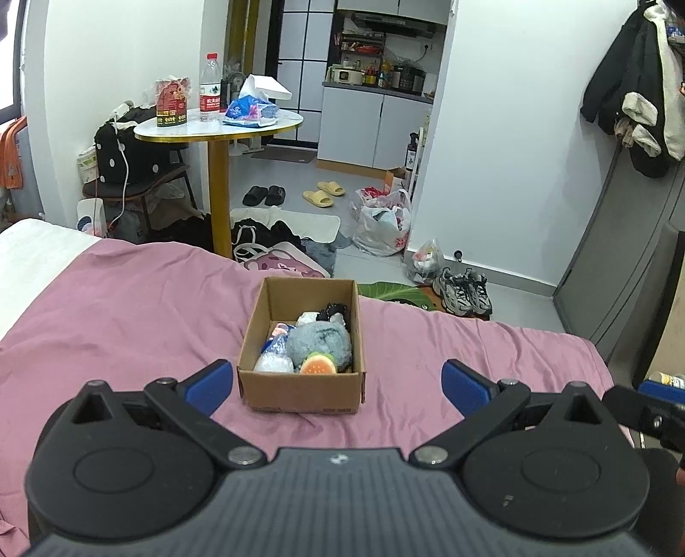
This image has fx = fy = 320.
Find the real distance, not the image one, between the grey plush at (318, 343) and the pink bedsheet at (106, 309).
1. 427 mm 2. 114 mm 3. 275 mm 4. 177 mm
1.
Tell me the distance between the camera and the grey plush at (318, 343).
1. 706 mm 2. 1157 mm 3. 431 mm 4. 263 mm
3.
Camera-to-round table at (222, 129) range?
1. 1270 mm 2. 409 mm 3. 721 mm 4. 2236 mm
3.
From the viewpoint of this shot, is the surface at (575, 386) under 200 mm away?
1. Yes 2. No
1.
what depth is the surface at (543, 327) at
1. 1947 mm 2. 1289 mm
2.
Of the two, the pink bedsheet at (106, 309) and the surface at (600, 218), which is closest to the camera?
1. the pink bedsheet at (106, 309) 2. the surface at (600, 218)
1.
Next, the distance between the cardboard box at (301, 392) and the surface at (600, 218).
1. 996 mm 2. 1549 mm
2.
